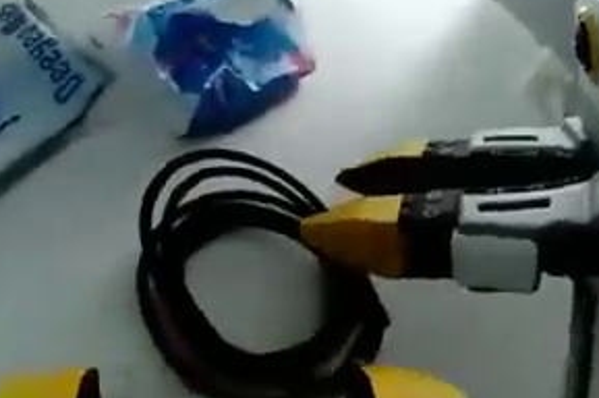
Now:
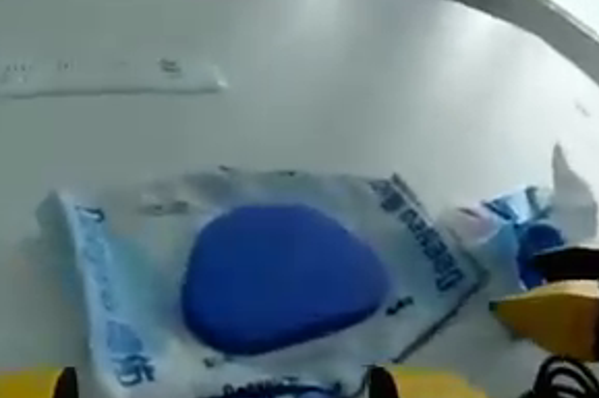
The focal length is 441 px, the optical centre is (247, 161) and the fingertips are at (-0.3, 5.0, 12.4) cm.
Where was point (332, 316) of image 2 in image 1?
out of view
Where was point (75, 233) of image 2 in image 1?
out of view
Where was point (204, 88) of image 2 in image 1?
out of view
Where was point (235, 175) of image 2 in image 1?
out of view
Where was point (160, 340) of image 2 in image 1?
out of view
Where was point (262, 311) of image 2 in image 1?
out of view
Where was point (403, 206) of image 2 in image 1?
[24, 24]
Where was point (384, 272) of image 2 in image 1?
out of view
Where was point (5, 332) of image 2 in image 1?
out of view
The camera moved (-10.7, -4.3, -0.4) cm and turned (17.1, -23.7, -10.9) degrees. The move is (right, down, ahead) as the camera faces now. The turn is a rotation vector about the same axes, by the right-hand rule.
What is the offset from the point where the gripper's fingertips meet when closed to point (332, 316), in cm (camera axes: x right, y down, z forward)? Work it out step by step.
Same point in image 1: out of view, so can't triangulate
Estimated depth ≈ 18.7 cm
Right of the camera ≈ 3.8 cm
Down from the camera ≈ 6.9 cm
From the fingertips = (right, down, depth) - fingertips = (3.8, 6.9, 18.7) - (-0.3, 5.0, 12.4) = (4.1, 1.9, 6.3) cm
Between the fingers? no
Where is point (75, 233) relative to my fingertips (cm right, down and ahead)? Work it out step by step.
Same point in image 1: out of view, so can't triangulate
Estimated depth ≈ 17.9 cm
Right of the camera ≈ -7.5 cm
Down from the camera ≈ 3.1 cm
From the fingertips = (right, down, depth) - fingertips = (-7.5, 3.1, 17.9) - (-0.3, 5.0, 12.4) = (-7.2, -1.9, 5.5) cm
Between the fingers? no
